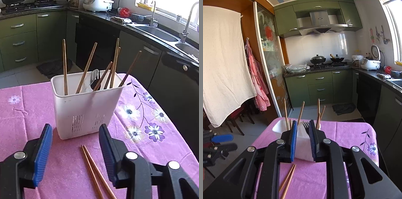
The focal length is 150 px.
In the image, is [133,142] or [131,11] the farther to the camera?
[131,11]

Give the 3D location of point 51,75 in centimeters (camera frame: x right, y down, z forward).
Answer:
(-59.5, -29.8, 173.2)

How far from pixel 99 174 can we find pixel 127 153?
25.9 centimetres

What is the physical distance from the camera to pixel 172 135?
16.73 inches

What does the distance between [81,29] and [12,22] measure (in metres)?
0.774

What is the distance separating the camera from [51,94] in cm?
46.7

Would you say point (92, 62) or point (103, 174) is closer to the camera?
point (103, 174)

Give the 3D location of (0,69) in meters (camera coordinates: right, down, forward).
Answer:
(-1.204, -0.370, 1.454)

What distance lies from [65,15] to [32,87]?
148.8cm

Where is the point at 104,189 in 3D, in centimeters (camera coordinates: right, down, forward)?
(1.8, 19.9, 28.0)

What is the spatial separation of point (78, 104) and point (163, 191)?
22.8 cm

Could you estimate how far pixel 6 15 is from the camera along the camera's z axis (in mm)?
1116

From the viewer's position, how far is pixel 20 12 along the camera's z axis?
1196mm

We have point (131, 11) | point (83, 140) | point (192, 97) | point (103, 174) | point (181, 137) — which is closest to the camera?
point (103, 174)

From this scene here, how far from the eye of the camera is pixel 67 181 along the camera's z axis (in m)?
0.279

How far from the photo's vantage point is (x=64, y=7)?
1487 millimetres

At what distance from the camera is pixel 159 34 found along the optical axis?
47.45 inches

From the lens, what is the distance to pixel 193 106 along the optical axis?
0.821 meters

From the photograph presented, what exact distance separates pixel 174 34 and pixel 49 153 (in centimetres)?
148.0

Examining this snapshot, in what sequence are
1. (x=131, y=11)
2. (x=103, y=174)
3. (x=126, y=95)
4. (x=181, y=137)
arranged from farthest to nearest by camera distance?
(x=131, y=11) > (x=126, y=95) > (x=181, y=137) > (x=103, y=174)

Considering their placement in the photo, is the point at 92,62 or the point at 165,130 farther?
the point at 92,62

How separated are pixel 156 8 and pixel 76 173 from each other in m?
1.773

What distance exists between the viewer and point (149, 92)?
1.092 metres
